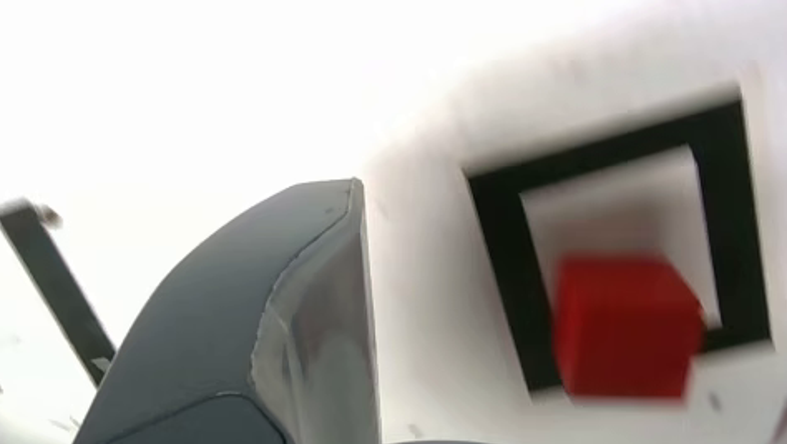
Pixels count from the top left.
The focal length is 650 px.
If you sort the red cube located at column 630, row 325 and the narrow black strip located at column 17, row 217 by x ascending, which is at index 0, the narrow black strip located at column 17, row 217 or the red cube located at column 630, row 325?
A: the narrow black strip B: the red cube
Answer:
A
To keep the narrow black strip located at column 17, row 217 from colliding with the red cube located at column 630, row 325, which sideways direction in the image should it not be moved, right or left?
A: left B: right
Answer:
B
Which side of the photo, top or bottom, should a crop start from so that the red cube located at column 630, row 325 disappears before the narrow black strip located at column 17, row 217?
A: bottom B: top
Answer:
A
